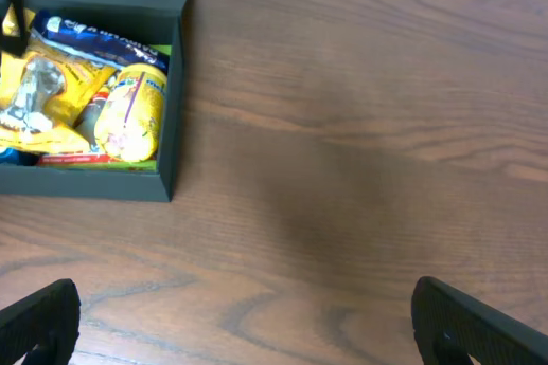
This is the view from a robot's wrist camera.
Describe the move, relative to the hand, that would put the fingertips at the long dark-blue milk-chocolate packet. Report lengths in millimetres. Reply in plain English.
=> I can touch the long dark-blue milk-chocolate packet with my fingertips by moving 151 millimetres to the left, 51 millimetres up and 306 millimetres forward.
